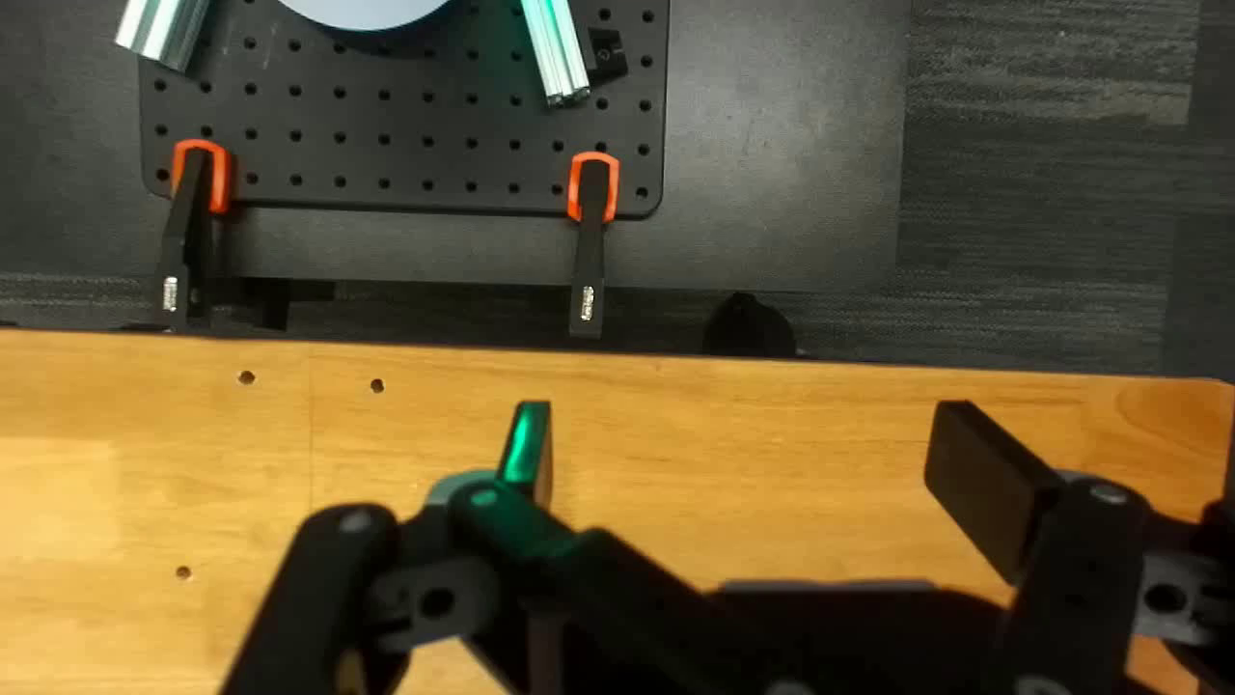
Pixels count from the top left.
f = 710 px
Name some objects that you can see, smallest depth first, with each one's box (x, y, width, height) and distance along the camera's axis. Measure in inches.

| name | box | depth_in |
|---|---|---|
| orange and black clamp | [153, 140, 79, 191] | 17.8 |
| black plastic bracket | [580, 28, 48, 58] | 18.2 |
| black perforated board | [139, 0, 530, 217] | 18.4 |
| orange and black clamp | [567, 152, 52, 187] | 18.5 |

